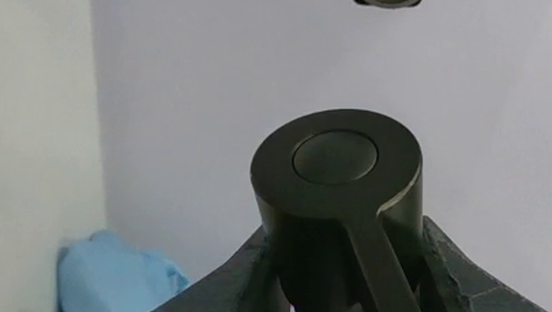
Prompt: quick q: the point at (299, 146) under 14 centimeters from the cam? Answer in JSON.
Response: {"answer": true}

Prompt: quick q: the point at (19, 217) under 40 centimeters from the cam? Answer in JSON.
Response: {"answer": false}

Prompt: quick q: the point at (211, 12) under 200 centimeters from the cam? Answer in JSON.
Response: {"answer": true}

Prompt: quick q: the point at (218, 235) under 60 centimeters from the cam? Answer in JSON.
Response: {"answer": false}

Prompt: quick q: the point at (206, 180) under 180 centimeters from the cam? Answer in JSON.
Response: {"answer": true}

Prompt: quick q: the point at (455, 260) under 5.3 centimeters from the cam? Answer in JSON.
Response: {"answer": false}

